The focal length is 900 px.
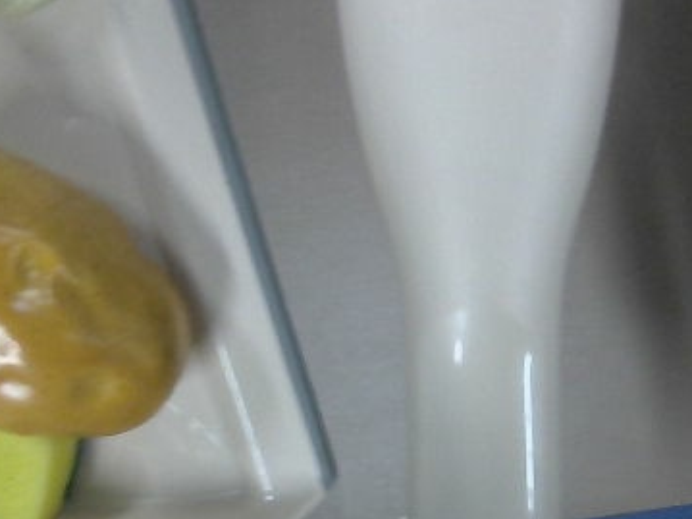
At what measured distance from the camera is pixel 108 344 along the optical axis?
24.4 cm

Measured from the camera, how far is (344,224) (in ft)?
0.845

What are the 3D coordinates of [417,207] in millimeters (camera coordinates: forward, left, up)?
(123, -10, 7)

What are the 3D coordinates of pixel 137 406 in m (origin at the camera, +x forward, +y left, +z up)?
(0.253, 0.058, -0.041)

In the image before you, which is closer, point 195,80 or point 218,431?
point 195,80

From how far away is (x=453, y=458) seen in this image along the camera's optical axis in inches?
4.82

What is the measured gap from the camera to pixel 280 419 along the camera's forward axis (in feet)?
0.906

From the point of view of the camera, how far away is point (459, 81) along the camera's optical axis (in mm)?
118

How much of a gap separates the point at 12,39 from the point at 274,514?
0.160 m

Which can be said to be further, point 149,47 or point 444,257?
point 149,47

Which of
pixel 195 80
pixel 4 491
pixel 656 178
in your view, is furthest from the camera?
pixel 4 491

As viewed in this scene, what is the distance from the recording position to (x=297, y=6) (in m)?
0.247

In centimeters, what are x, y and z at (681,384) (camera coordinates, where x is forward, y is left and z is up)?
(24.3, -9.4, -3.5)

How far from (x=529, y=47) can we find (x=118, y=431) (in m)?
0.184

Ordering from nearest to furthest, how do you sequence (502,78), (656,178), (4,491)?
(502,78) < (656,178) < (4,491)

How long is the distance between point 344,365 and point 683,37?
0.424ft

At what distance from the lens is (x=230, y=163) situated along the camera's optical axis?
0.262 meters

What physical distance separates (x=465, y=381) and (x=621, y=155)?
13.3 cm

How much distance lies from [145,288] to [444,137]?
151mm

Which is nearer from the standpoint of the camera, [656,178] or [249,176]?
[656,178]

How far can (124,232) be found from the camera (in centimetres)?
26.2

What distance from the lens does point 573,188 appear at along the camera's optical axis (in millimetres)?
123

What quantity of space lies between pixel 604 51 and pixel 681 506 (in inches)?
6.89
